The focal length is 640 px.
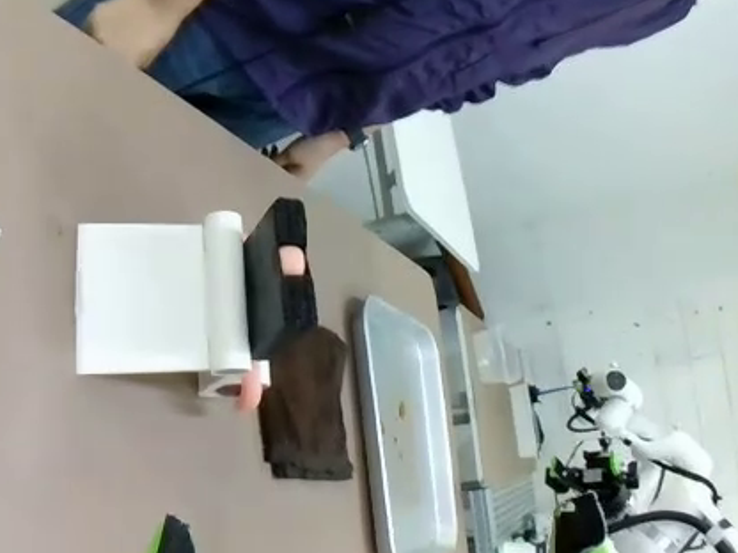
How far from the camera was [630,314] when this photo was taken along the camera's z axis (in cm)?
407.8

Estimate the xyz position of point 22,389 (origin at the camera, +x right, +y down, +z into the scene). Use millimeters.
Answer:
(-200, 63, 330)

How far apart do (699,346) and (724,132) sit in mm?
1392

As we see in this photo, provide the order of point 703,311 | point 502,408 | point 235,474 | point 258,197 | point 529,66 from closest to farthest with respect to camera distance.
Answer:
1. point 235,474
2. point 258,197
3. point 529,66
4. point 502,408
5. point 703,311

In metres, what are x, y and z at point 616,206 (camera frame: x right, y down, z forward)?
(1.724, -0.500, 4.256)

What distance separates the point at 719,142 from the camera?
3.358 m

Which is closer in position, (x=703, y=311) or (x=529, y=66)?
(x=529, y=66)

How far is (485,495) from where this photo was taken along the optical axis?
209.0 centimetres

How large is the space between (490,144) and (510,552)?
2.249m

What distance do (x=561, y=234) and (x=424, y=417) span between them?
3656 mm

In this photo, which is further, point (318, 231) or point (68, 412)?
point (318, 231)

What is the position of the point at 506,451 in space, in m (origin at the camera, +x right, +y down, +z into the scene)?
(0.569, 0.706, 2.527)

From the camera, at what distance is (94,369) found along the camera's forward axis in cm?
37.7

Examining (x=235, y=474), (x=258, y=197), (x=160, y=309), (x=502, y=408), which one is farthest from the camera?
(x=502, y=408)

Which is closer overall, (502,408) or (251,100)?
(251,100)

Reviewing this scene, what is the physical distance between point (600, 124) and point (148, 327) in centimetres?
332.1

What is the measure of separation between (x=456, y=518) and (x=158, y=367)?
0.742 m

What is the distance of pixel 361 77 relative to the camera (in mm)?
724

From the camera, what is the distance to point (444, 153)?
1.713 m

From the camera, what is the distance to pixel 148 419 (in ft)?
1.407

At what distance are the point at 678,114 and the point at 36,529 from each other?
351.7cm

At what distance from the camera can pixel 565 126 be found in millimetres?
3320

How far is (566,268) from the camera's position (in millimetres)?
4354
